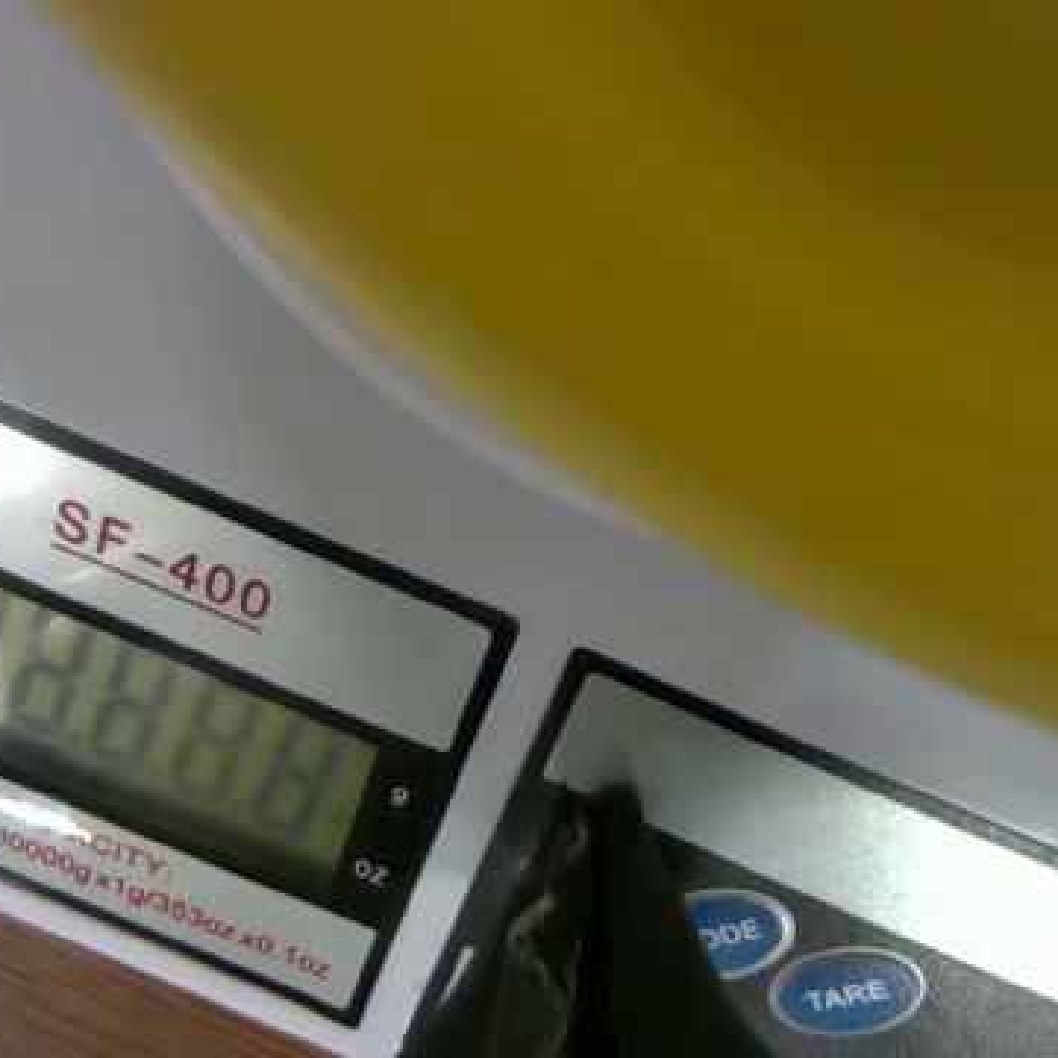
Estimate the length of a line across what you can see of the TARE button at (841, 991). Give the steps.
Physical size ≈ 1.5 cm
Opposite edges: (771, 991), (924, 991)
Apparent size = 924 − 771 = 153 px
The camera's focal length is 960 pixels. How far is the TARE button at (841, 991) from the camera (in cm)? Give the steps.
Distance from the camera = focal length × physical size / apparent size = 960 × 1.5 / 153 = 9.4 cm
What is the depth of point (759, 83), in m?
0.085
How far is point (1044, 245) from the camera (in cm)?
8.6
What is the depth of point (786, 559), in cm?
8.1
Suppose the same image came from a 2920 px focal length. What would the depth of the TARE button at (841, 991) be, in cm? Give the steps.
Distance from the camera = focal length × physical size / apparent size = 2920 × 1.5 / 153 = 28.6 cm
